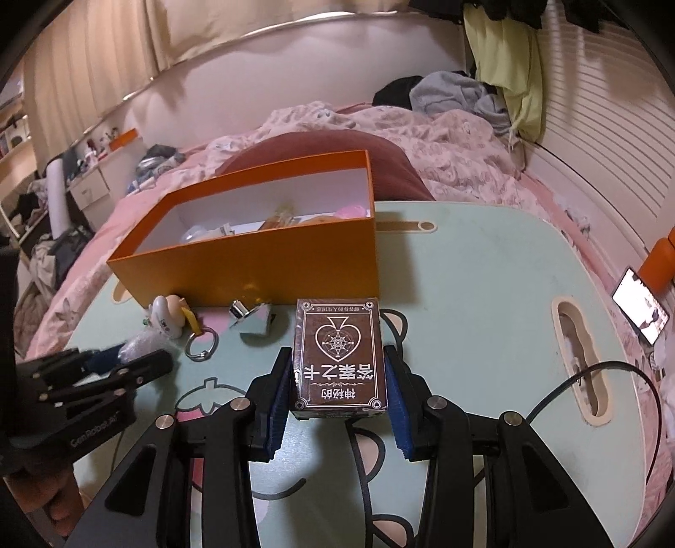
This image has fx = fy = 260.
Tell me if the surface at column 405, row 106 is beyond 200 centimetres from the camera. Answer yes or no. No
Distance of the surface at column 459, row 189 from the lens? Approximately 43.9 centimetres
Now find how far the surface at column 427, row 72 is from the surface at column 445, row 305. Approximately 128.0 centimetres
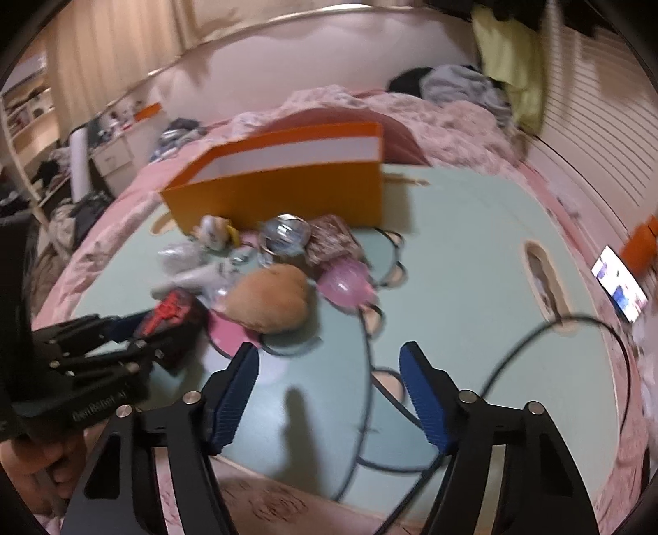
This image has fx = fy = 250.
Tell me if the surface at column 340, row 376 is beyond 6 centimetres from the camera. Answer yes or no. Yes
Distance of the surface at column 200, row 105 from the lens? Approximately 111.1 centimetres
Now find how far the surface at column 200, row 105 is from the surface at column 340, row 376. Approximately 166.2 centimetres
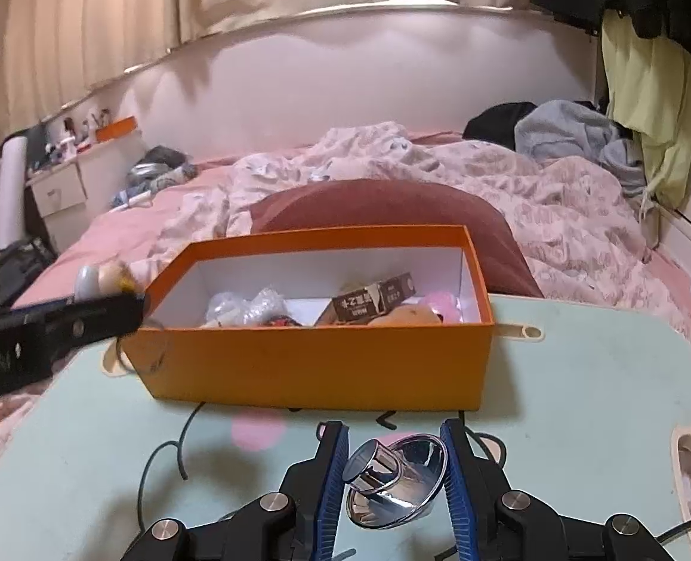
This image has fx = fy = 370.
Tell me if the surface at column 625, row 173 is beyond 37 centimetres from the camera. Answer yes or no. Yes
Distance of the surface at column 573, row 358 from the lens? Approximately 22.3 centimetres
Now find how far the surface at column 130, row 169 is from the surface at column 625, row 173. Approximately 176.7 centimetres
